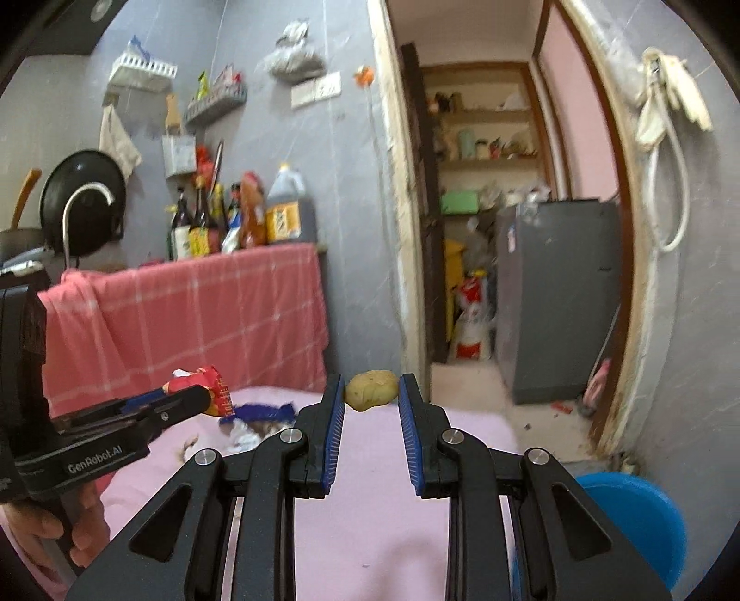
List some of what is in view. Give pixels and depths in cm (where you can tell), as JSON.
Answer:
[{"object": "table", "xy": [370, 532], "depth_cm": 18.7}, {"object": "wrapper", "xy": [208, 384], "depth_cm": 16.6}, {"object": "bin", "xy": [643, 523]}]

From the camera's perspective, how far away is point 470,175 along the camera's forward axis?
1741mm

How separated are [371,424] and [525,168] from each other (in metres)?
2.011

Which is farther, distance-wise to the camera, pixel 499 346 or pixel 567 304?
pixel 499 346

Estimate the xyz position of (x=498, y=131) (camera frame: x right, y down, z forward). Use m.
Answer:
(0.945, -1.272, 1.592)

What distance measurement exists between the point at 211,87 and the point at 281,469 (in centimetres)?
122.5

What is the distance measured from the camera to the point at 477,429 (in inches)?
12.39

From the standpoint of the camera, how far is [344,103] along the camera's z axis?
66.6 cm

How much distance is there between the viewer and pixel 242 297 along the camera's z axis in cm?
49.3

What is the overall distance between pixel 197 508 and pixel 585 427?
1.263 meters

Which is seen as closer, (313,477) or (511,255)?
(313,477)

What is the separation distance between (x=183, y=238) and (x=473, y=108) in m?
1.998

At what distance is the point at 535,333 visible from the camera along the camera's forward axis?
982mm

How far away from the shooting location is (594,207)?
788mm

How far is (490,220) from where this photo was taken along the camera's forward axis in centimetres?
145.0

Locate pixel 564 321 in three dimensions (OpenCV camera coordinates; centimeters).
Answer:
(78.3, 5.3, 92.9)

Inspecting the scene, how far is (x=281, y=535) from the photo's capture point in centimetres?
4.2

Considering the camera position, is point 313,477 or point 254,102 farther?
point 254,102
